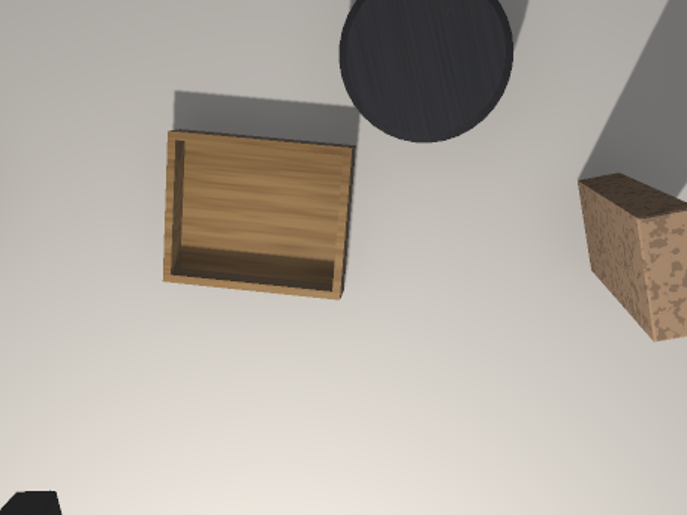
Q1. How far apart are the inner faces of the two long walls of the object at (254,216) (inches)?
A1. 3in

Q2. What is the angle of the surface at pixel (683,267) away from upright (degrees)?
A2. 90 degrees

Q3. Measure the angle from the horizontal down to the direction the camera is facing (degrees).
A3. 77 degrees

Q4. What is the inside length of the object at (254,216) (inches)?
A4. 3in

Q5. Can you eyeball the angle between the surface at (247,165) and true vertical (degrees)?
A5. 90 degrees

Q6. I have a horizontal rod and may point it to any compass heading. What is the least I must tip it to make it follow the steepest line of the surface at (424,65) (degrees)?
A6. 0 degrees

